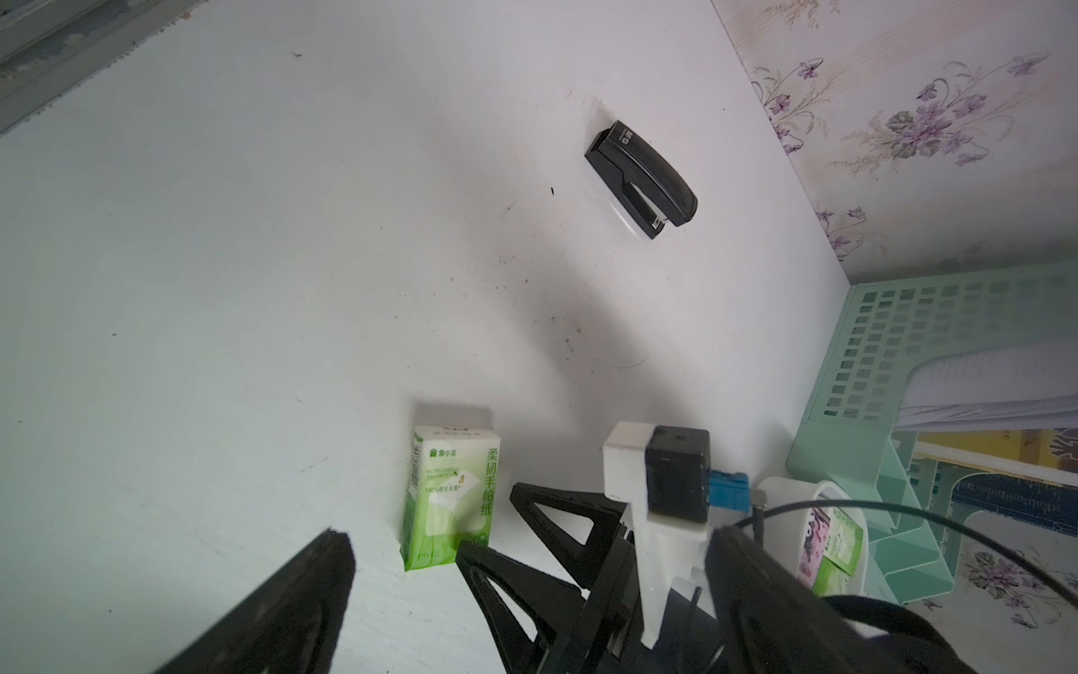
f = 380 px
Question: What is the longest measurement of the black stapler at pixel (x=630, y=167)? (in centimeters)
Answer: 10.1 centimeters

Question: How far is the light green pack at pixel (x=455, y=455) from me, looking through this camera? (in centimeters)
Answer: 23.3 centimeters

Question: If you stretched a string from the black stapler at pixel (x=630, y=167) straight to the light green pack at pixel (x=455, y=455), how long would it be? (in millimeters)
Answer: 254 millimeters

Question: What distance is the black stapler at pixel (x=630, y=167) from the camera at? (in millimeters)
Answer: 317 millimeters

